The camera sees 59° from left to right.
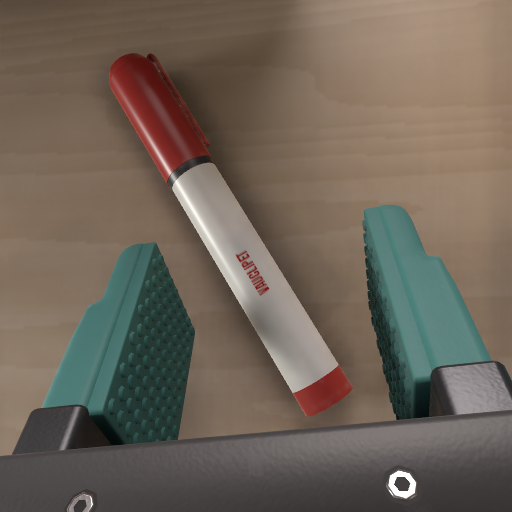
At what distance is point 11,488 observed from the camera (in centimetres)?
6.7

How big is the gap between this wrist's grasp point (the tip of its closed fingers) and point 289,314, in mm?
16

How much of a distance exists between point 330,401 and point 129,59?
13.0 centimetres

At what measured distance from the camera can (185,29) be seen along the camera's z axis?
174 mm

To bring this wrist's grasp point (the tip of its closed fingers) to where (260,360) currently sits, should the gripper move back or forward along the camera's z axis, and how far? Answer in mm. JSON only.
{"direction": "forward", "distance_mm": 24}

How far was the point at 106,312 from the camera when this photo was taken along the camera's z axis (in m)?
0.103

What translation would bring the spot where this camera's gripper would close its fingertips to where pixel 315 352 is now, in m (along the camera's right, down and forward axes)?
(0.014, 0.023, 0.006)

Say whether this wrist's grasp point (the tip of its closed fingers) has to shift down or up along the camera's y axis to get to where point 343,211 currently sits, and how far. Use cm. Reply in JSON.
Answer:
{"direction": "up", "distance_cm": 2.1}

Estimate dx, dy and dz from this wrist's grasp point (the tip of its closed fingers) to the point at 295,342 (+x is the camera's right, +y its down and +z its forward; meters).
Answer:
(0.008, 0.020, 0.006)

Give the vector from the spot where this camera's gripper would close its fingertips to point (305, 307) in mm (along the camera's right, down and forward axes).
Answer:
(13, 11, 23)

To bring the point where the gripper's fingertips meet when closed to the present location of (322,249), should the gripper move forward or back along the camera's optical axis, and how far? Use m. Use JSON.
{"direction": "forward", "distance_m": 0.025}

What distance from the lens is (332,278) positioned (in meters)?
0.154

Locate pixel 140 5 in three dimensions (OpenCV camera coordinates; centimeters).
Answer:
(-4.5, -9.8, 17.9)

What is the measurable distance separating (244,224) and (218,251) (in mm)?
12

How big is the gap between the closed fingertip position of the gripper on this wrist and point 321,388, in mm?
37

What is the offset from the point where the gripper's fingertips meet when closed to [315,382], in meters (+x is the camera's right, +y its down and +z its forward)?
(0.014, 0.031, 0.004)

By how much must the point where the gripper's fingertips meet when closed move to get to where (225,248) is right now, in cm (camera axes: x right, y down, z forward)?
(-1.4, -0.8, 1.3)

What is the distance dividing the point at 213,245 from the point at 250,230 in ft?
0.042

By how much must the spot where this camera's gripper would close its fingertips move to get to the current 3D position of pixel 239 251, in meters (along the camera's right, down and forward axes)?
(-0.009, -0.007, 0.012)

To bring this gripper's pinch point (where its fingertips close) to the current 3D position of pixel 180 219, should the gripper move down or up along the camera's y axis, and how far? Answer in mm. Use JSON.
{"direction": "up", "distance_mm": 19}
